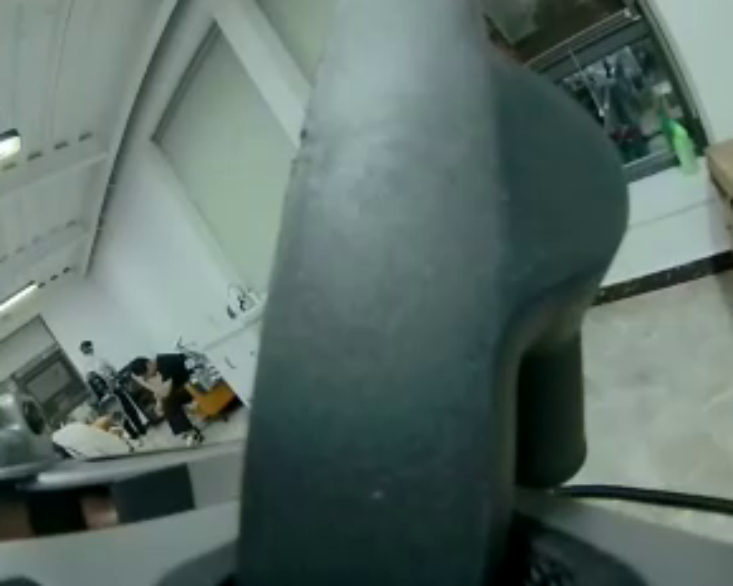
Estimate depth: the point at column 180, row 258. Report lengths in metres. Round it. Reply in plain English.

The point at column 180, row 258 sits 3.5 m from the camera.

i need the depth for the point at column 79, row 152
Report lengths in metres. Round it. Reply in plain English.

Seen from the camera, the point at column 79, row 152 lies at a depth of 2.9 m.

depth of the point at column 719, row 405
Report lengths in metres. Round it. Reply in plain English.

The point at column 719, row 405 lies at roughly 0.8 m from the camera.

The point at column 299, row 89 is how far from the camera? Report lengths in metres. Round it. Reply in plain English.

The estimated depth of the point at column 299, row 89 from the camera is 2.0 m.

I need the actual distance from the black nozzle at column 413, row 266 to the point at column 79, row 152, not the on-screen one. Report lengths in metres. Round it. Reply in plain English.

Measured in 3D, the distance from the black nozzle at column 413, row 266 to the point at column 79, row 152 is 4.0 m.

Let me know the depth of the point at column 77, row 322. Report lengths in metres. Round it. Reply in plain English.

Along the camera's viewing axis, the point at column 77, row 322 is 5.0 m out.

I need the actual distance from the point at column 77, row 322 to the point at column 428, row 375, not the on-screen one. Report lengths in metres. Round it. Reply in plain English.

Measured in 3D, the distance from the point at column 77, row 322 to the point at column 428, row 375 is 6.6 m.

